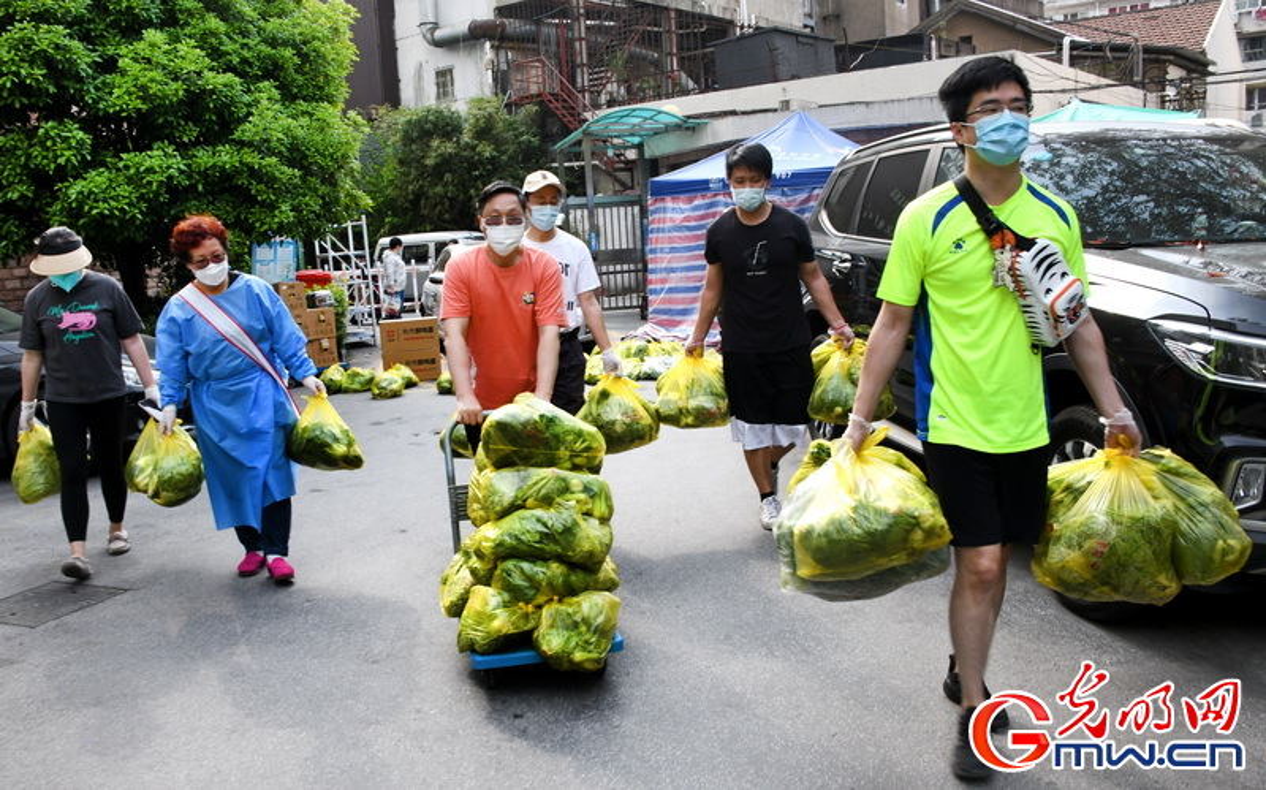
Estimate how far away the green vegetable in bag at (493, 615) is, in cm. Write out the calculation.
Endpoints: (458, 619), (538, 619)
Actual span ≈ 30.1 cm
Span in pixels = 538 − 458 = 80 px
Focal length ≈ 1050 px
Distance from the camera = focal length × actual span ÷ span in pixels = 1050 × 30.1 ÷ 80 = 395.1 cm
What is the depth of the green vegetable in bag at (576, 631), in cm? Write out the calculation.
Endpoints: (533, 632), (616, 632)
Actual span ≈ 30.8 cm
Span in pixels = 616 − 533 = 83 px
Distance from the camera = focal length × actual span ÷ span in pixels = 1050 × 30.8 ÷ 83 = 389.6 cm
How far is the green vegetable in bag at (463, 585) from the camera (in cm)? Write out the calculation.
Endpoints: (482, 562), (441, 611)
Actual span ≈ 25.5 cm
Span in pixels = √((482 − 441)² + (611 − 562)²) = 64 px
Distance from the camera = focal length × actual span ÷ span in pixels = 1050 × 25.5 ÷ 64 = 418.4 cm
